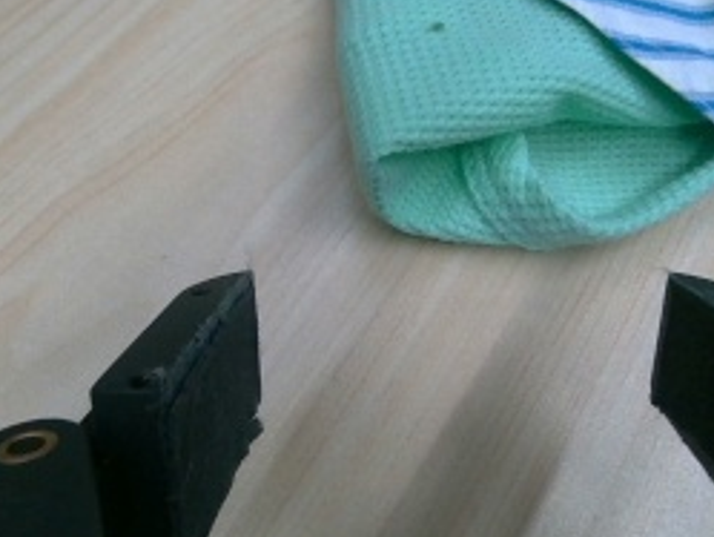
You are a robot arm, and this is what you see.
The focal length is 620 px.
Answer this for the image: the spot at column 408, row 492 closer to the camera than the spot at column 87, row 460? Yes or no?
No
How far away from the viewer does the spot at column 291, row 185 sit? Give it in cm.
Estimated at 15 centimetres.
Give the depth of the spot at column 176, row 529 relative to the camera. Give it in cm.
Approximately 7 centimetres.
Where along the depth axis is the spot at column 526, row 363, counting from the camera? Give it in cm.
Somewhere near 13 centimetres.
